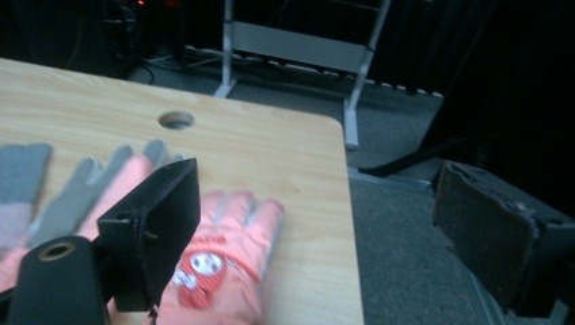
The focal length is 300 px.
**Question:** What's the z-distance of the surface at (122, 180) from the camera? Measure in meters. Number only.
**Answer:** 0.262

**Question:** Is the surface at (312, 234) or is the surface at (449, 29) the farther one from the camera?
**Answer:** surface at (449, 29)

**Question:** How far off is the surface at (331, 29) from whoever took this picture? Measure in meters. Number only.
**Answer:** 1.924

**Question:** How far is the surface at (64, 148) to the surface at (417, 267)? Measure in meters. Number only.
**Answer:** 1.064

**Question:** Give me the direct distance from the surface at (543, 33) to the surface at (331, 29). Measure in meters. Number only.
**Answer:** 1.253

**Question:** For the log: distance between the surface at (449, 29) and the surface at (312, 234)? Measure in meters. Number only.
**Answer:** 2.107

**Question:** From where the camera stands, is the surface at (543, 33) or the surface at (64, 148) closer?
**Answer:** surface at (64, 148)

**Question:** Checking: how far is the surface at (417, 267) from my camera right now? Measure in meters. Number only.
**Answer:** 1.029

